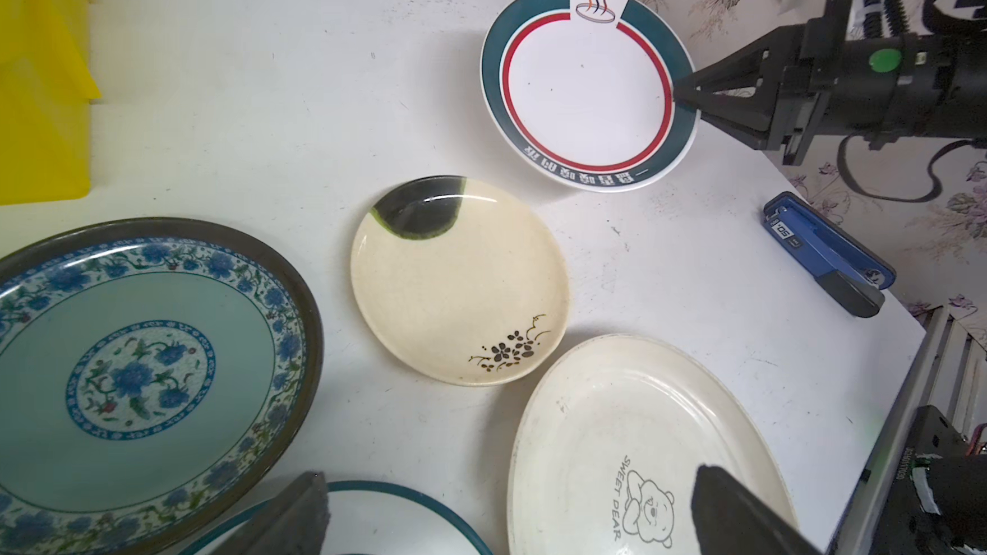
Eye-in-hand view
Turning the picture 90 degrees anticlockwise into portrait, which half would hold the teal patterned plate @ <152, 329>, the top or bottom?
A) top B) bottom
B
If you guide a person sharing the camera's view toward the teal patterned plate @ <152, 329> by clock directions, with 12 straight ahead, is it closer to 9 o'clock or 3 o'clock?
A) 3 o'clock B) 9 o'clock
B
